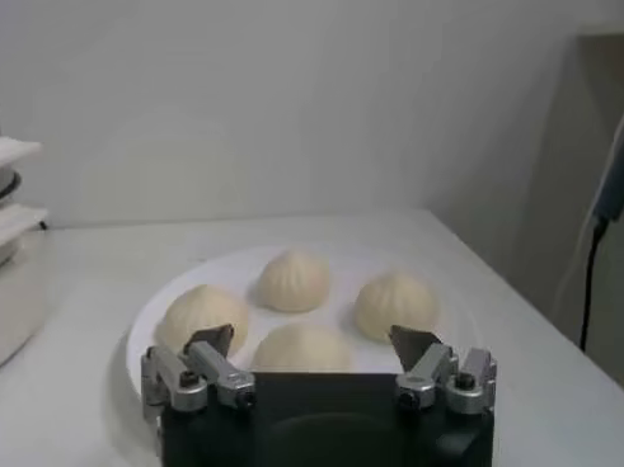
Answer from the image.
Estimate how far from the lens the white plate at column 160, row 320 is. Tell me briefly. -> 40.7 cm from the camera.
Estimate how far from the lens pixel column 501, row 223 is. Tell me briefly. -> 73.9 cm from the camera.
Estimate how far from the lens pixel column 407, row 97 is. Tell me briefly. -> 63.1 cm from the camera.
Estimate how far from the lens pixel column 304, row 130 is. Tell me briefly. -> 63.5 cm from the camera.
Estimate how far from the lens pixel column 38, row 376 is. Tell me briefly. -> 35.9 cm from the camera.
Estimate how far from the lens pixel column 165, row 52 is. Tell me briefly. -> 57.4 cm from the camera.
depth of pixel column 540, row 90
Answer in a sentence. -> Pixel column 540, row 90 sits about 64.8 cm away.
